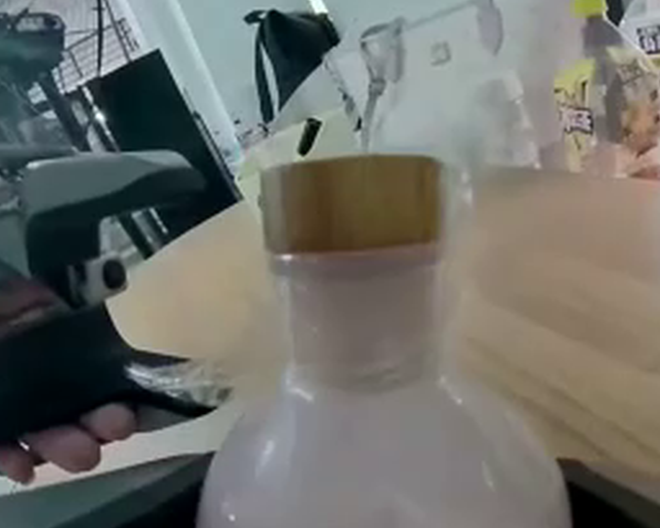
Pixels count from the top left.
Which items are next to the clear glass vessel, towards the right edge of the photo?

Colourful packets.

How far is it from the point at (266, 282) over to the flask at pixel (380, 506)? No need to be exact.

Around 0.32m

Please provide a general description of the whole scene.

A pale bottle with a wooden stopper fills the foreground, with a light wooden tabletop behind it. A clear glass vessel and colourful packets are visible towards the back, and a dark bag is seen against a pale wall. At the left, a person's fingers are visible beneath a dark device.

Is it the case that the point at (243, 1) is closer to the camera than the flask at pixel (380, 506)? Yes or no?

No

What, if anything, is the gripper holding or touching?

A pale bottle with a wooden stopper.

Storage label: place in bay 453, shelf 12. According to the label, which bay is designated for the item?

The item is designated for bay 453.

How far is the point at (656, 361) from me, looking through this camera? No need to be exact.

Around 0.12m

